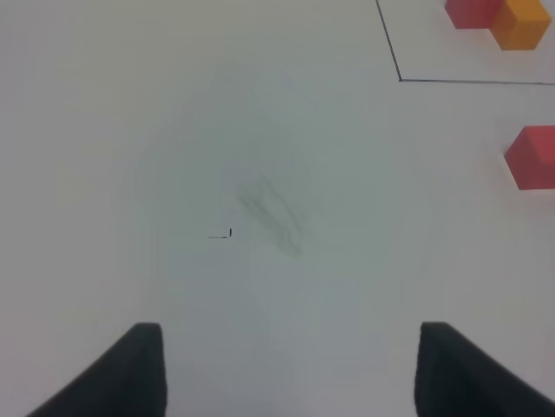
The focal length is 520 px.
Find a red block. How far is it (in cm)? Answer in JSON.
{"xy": [531, 155], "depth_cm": 46.3}
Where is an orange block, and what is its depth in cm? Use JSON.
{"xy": [523, 21], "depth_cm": 57.3}
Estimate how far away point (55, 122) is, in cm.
48.1
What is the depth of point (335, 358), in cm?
37.1
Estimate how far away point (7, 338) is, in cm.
36.3
